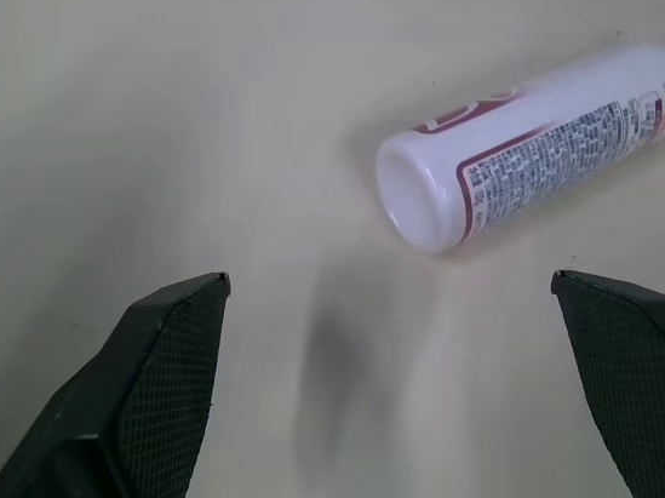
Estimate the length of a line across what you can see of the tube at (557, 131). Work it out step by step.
Actual size ≈ 3.8 cm
Opposite edges: (532, 80), (582, 180)
Size in the image = √((582 − 532)² + (180 − 80)²) = 112 px
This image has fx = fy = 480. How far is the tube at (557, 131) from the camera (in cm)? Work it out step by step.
Distance = focal length × actual size ÷ size in the image = 480 × 3.8 ÷ 112 = 16.3 cm
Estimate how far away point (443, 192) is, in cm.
13.9
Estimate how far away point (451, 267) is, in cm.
16.3
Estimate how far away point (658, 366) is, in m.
0.068
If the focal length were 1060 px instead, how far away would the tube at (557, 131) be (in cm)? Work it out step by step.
Distance = focal length × actual size ÷ size in the image = 1060 × 3.8 ÷ 112 = 36.0 cm
